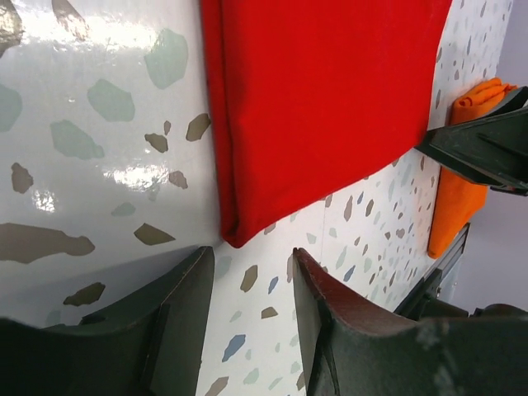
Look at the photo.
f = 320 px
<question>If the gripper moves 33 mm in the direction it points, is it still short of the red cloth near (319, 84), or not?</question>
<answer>Yep</answer>
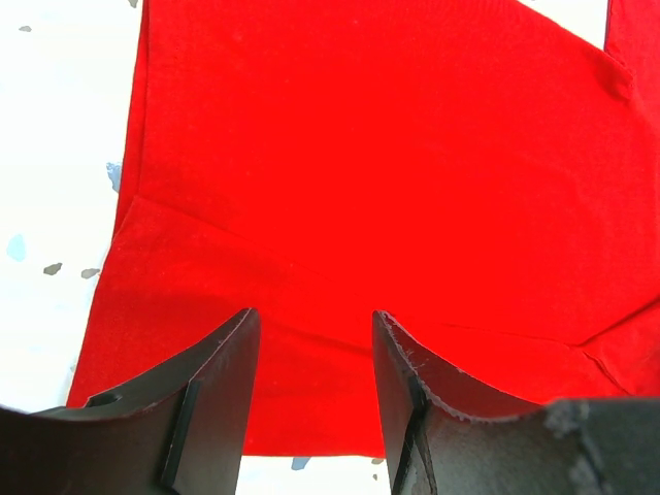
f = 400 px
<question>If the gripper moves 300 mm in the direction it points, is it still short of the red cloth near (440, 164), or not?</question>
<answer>Nope</answer>
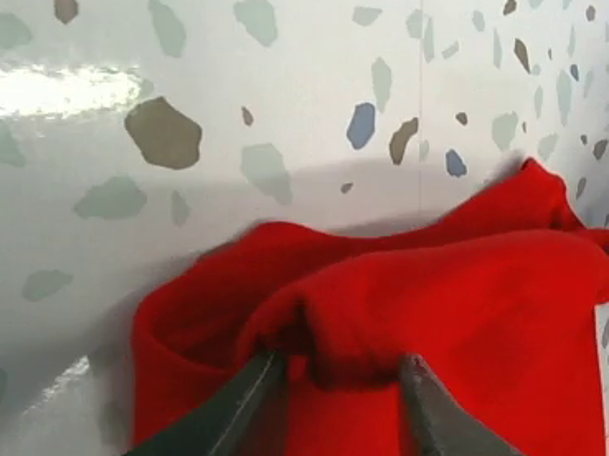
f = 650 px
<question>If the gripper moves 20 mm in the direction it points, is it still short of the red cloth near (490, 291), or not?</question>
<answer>Yep</answer>
